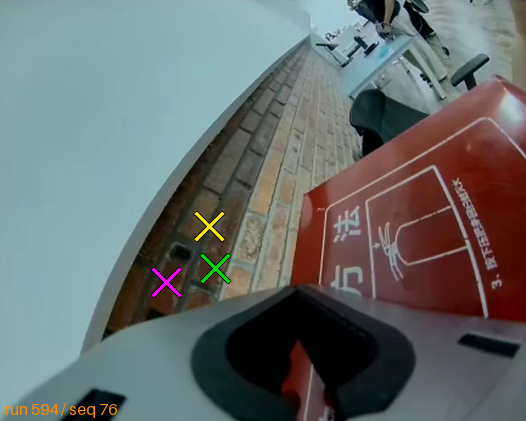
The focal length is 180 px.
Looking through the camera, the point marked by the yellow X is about 36.6 cm away.
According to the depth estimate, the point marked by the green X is 33.9 cm from the camera.
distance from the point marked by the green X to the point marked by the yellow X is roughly 8.2 cm
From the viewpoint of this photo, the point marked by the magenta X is 29.0 cm away.
